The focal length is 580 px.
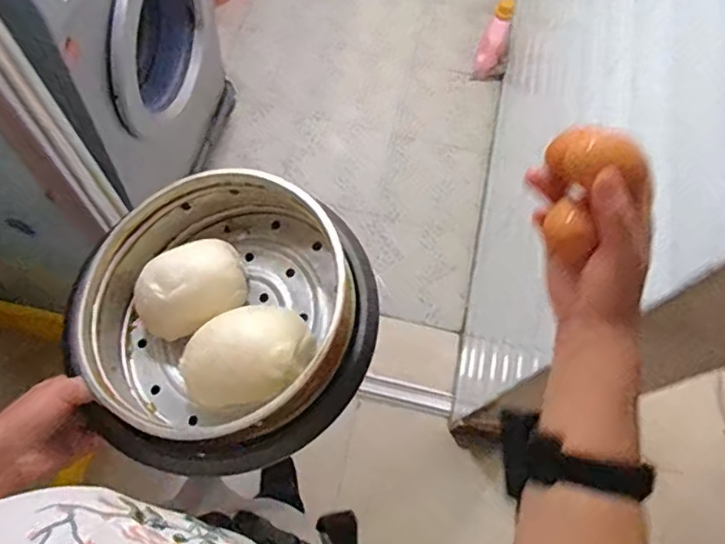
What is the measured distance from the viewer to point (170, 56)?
1308mm

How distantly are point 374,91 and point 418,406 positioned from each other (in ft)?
3.220

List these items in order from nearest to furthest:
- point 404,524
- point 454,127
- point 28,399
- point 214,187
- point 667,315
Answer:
1. point 28,399
2. point 214,187
3. point 667,315
4. point 404,524
5. point 454,127

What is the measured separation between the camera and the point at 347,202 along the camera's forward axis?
1.668m

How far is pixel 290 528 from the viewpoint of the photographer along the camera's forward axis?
49.6 cm

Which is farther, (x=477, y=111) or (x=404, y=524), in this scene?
(x=477, y=111)

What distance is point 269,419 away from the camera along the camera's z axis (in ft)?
1.517

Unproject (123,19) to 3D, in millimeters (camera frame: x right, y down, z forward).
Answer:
(-425, -448, 1022)

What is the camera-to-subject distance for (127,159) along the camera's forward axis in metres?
1.194

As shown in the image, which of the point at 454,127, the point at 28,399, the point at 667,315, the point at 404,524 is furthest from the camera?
the point at 454,127

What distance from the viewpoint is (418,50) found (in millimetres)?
1904

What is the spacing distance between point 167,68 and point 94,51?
0.338 meters

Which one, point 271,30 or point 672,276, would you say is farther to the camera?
point 271,30

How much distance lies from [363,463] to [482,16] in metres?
1.485

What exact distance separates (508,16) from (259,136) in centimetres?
84.8

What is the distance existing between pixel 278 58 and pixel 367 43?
11.64 inches

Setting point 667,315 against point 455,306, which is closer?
point 667,315

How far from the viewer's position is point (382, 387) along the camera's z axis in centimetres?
150.8

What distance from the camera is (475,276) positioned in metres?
1.577

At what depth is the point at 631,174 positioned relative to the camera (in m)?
0.384

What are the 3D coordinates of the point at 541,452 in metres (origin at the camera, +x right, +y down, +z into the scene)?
(0.125, 0.126, 0.409)

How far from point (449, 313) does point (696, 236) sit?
928 millimetres

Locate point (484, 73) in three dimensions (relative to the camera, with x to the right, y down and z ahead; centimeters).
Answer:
(38.9, -63.1, 186.2)
